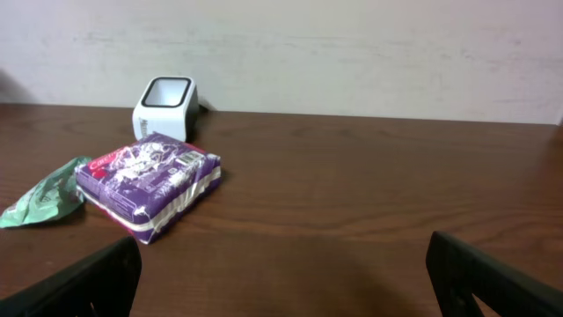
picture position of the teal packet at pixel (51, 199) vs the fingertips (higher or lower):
higher
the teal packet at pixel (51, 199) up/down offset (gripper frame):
down by 9.6 cm
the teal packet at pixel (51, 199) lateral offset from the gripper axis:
left by 24.6 cm
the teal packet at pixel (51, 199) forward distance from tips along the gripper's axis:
18.4 cm
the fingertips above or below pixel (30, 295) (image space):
above
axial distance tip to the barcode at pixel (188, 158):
23.9 cm
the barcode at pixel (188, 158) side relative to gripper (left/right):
left
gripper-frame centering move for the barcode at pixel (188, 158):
left by 11.0 cm, then down by 7.2 cm
